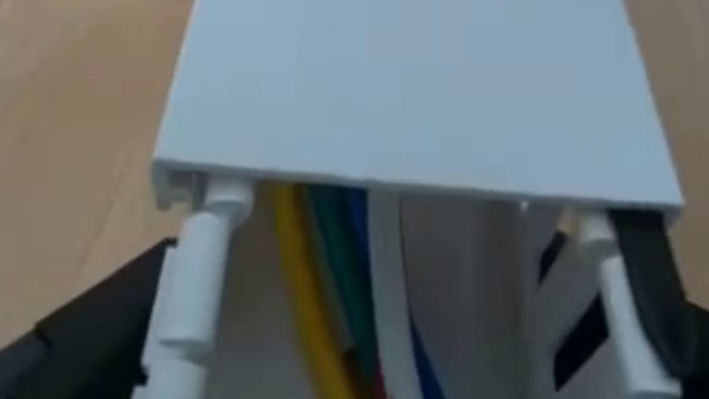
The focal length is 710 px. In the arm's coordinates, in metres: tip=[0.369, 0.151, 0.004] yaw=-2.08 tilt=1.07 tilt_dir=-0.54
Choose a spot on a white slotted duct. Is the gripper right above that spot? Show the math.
White slotted duct: at (592, 369)
Where the gripper would land: (367, 269)
Error right in the picture ~ 0.020 m
Error up in the picture ~ -0.027 m
Picture right, in the arm's axes = (cos(yaw), sin(yaw)) = (cos(-2.08), sin(-2.08)) = (-0.487, -0.873)
Picture up, in the arm's axes = (-sin(yaw), cos(yaw)) = (0.873, -0.487)
Move = error right * picture right + error up * picture up = 0.020 * (-0.487, -0.873) + (-0.027) * (0.873, -0.487) = (-0.033, -0.004) m
New position = tip + move = (0.369, 0.151) + (-0.033, -0.004) = (0.336, 0.147) m
Length of the move = sqrt((-0.033)**2 + (-0.004)**2) = 0.033 m
Lined up (within 0.02 m)? 0.033 >= 0.02, so no
